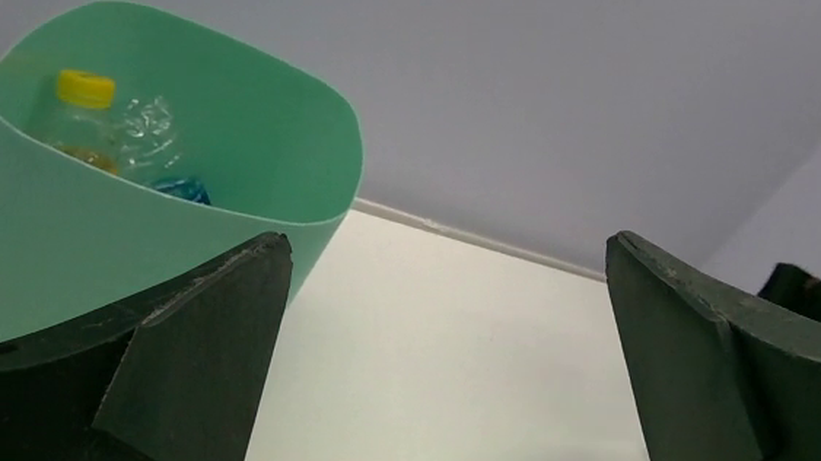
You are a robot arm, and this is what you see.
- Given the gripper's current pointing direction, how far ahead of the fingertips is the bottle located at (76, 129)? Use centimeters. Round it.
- 18 cm.
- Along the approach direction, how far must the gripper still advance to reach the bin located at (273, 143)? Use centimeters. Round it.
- 25 cm.
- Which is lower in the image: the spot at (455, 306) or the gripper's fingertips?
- The spot at (455, 306).
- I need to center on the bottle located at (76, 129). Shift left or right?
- Left.
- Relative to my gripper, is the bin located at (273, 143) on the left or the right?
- Left.
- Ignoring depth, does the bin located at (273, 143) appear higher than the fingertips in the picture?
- Yes.
